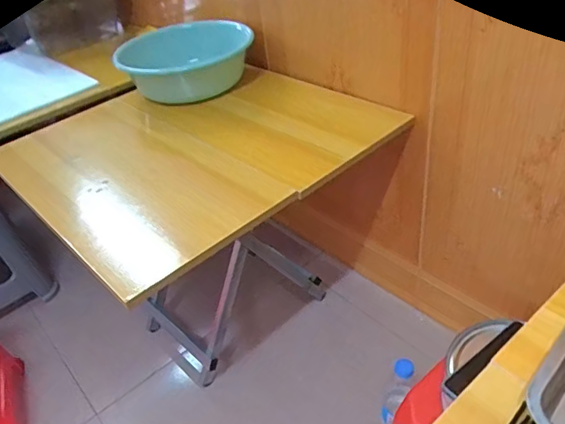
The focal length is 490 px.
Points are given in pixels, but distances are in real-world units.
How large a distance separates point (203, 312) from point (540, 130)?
988 millimetres

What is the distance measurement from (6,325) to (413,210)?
105.6cm

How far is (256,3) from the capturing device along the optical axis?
47.28 inches

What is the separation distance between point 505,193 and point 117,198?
685mm

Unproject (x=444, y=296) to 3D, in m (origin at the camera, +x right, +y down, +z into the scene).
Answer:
(0.370, 0.193, 1.121)

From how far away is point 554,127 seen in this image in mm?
725

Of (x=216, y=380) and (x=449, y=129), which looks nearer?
(x=449, y=129)

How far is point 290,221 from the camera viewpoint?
1492 mm

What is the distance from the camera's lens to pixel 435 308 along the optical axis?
1188 mm

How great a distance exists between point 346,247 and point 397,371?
696mm

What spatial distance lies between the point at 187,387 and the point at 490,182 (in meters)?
0.77

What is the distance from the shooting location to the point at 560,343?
1.477ft

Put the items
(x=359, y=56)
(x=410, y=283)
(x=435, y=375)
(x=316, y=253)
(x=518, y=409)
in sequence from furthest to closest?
(x=316, y=253) → (x=410, y=283) → (x=359, y=56) → (x=435, y=375) → (x=518, y=409)

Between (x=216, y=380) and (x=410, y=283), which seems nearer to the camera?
(x=216, y=380)

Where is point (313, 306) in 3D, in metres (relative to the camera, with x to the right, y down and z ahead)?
(0.077, 0.231, 1.205)

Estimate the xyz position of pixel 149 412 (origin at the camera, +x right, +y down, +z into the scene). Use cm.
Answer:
(-28.4, 42.6, 104.5)

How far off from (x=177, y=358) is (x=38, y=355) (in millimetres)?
460

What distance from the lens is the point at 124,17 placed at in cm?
204.3

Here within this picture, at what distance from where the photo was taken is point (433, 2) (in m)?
0.79

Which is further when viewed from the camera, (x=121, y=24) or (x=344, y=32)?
(x=121, y=24)

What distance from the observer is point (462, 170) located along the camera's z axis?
2.956 ft

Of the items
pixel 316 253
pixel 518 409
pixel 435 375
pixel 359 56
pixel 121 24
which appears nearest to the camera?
pixel 518 409

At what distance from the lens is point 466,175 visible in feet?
2.95
